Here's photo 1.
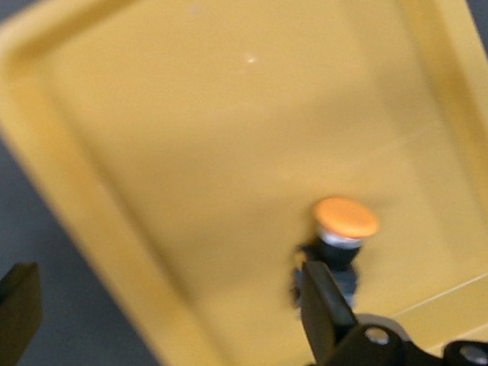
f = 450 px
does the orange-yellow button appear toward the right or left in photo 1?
right
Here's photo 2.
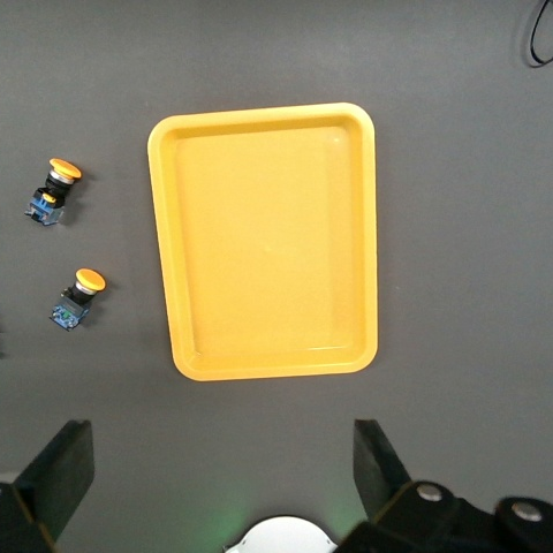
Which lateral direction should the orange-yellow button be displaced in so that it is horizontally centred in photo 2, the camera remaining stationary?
right
